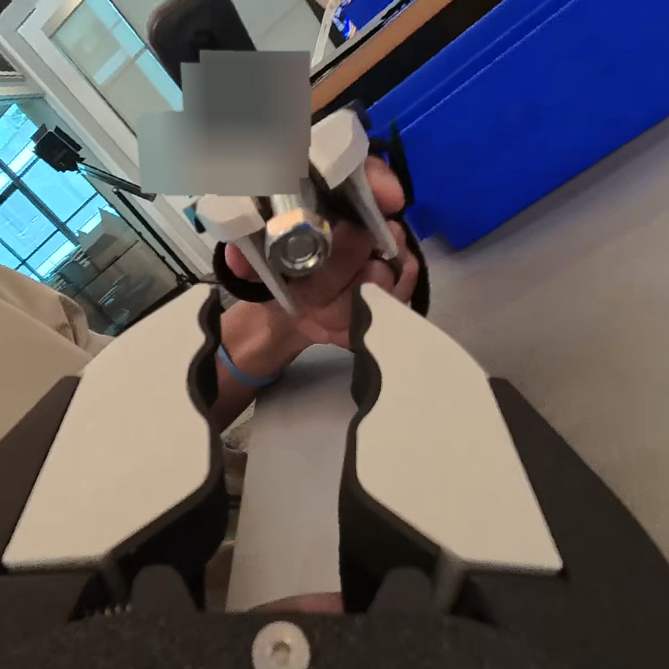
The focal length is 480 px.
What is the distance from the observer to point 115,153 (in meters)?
4.511

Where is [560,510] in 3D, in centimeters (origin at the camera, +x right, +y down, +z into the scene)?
(3.1, 2.5, 7.3)

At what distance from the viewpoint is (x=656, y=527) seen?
6.32 inches

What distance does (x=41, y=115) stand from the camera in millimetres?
4187

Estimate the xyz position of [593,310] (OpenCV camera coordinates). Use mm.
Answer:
(122, -12, 246)

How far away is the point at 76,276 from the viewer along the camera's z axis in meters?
4.508

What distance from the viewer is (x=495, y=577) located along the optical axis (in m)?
0.064

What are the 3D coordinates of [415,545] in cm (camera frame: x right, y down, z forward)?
(1.0, 2.9, 6.7)

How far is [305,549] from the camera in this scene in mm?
239

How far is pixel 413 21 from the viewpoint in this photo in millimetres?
669

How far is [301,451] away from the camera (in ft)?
0.995

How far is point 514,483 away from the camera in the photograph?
76 millimetres
